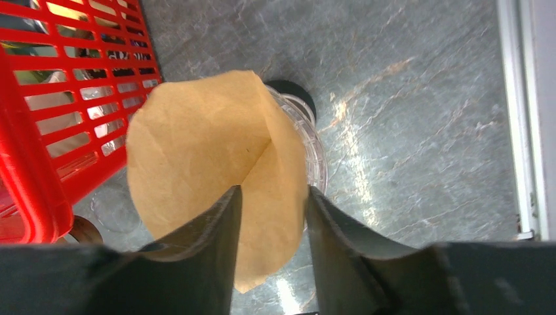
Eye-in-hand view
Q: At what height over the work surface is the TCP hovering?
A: I'd estimate 22.4 cm.
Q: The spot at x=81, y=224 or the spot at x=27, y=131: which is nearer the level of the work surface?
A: It's the spot at x=81, y=224.
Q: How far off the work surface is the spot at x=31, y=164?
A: It's 23.2 cm up.
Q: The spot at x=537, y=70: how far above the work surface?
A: It's 0.0 cm up.
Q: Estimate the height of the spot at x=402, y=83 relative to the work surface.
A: It's 0.0 cm up.
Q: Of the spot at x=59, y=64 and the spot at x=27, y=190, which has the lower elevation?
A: It's the spot at x=59, y=64.
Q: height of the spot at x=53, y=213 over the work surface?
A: Its height is 23.2 cm.
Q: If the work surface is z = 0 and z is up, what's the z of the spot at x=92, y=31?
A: Its height is 12.0 cm.
